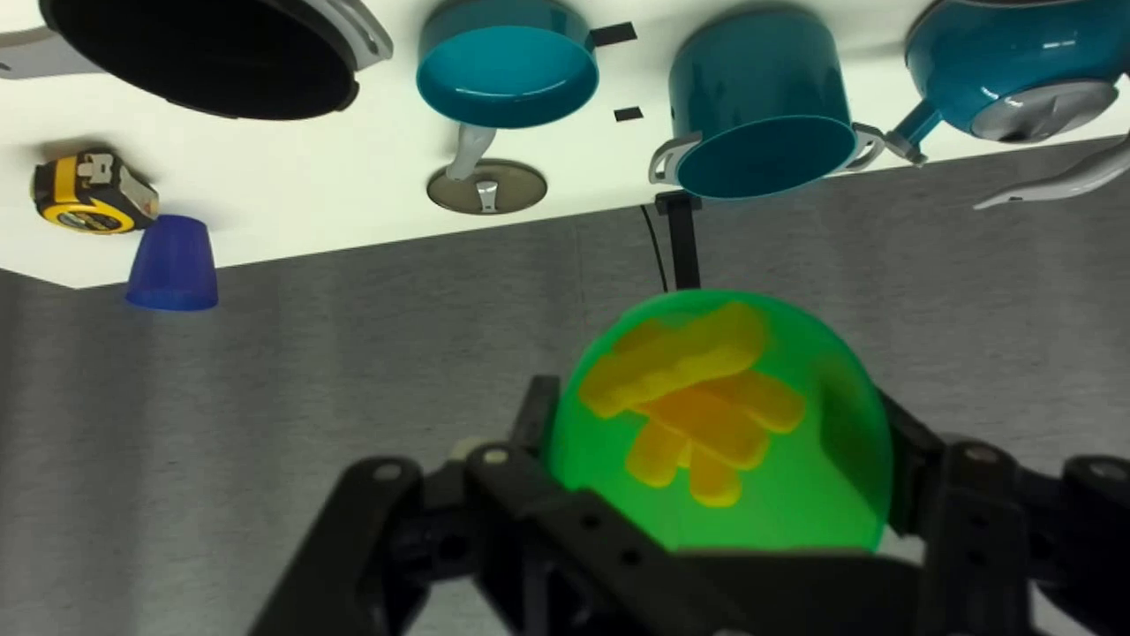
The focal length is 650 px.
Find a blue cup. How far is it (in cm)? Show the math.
Location: (176, 266)
Edges: (171, 310), (177, 215)
Span in pixels = sqrt((177 - 171)**2 + (310 - 215)**2) = 95 px
Physical span ~ 8.8 cm
Depth = focal length * physical span / span in pixels = 650 * 8.8 / 95 = 60.2 cm
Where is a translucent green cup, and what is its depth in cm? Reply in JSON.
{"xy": [776, 503], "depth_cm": 15.0}
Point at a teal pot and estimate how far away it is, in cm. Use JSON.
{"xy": [755, 79], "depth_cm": 37.4}
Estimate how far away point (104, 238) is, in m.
0.64
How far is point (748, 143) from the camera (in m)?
0.45
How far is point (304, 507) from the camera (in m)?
1.11
